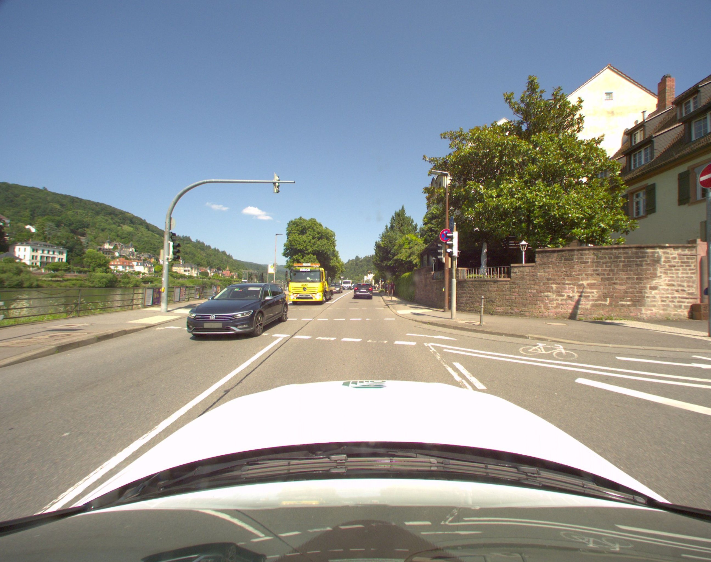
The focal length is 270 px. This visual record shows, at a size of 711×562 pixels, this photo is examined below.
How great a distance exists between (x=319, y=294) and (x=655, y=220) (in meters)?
18.3

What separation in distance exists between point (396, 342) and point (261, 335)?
3.92 metres

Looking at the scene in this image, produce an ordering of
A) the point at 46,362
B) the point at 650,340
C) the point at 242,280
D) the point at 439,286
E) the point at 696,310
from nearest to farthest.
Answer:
the point at 46,362
the point at 650,340
the point at 696,310
the point at 439,286
the point at 242,280

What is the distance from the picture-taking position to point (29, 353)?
544cm

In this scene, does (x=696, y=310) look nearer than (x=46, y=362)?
No

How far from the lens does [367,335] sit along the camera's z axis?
738 centimetres

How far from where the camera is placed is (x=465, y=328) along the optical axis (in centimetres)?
787

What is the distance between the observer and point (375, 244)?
37.1 m

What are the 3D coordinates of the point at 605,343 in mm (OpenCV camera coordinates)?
(5413, 1405, 5873)

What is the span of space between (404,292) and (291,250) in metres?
43.6

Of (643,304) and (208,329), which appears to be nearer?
(208,329)

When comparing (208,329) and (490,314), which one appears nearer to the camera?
(208,329)

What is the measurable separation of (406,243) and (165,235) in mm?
20182

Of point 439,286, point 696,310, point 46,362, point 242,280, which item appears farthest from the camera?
point 242,280

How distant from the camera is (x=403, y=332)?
25.6 feet

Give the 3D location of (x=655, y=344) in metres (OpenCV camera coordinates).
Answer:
(6.28, 1.37, 5.67)

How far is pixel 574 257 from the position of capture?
30.1ft

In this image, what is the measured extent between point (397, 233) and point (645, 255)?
23768mm

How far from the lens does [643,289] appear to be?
8.57m

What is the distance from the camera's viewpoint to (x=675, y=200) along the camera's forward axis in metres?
12.0

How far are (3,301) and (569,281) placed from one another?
17.6 meters

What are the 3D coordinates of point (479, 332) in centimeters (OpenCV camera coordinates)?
(333, 148, 746)

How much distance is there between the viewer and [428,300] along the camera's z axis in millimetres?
16307
